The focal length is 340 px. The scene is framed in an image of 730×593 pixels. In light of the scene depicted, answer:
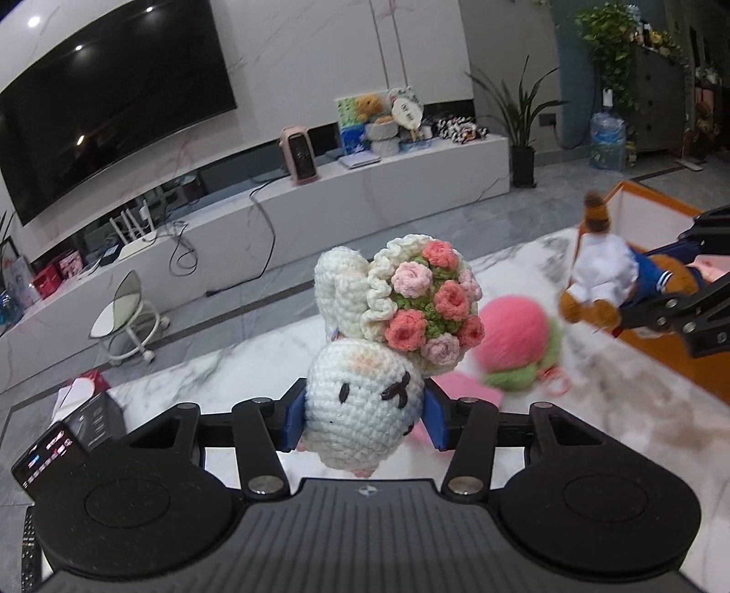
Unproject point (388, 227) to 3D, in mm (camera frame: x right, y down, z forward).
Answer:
(96, -347, 1508)

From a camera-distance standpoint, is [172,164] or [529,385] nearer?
[529,385]

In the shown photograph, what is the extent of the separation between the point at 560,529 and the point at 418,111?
1.688m

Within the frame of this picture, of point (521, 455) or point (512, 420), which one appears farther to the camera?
point (521, 455)

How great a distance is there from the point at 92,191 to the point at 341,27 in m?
1.370

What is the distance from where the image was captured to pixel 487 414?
9.2 centimetres

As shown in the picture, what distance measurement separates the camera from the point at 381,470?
271mm

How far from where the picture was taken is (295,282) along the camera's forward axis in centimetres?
131.0

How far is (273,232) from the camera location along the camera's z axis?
1.338m

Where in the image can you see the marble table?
[228,369]

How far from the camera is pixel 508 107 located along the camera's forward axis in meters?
1.464

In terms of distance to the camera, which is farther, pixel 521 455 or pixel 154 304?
pixel 154 304

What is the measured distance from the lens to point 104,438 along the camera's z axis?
280mm

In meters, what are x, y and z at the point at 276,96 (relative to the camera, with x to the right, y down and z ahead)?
(-0.395, -0.914, 1.260)

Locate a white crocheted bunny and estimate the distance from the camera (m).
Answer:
(360,410), 0.118 m

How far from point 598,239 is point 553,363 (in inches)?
6.64

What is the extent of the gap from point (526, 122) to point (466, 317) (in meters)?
1.846

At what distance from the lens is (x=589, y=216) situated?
0.539ft

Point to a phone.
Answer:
(49, 452)

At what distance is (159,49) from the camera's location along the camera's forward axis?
87.6 centimetres
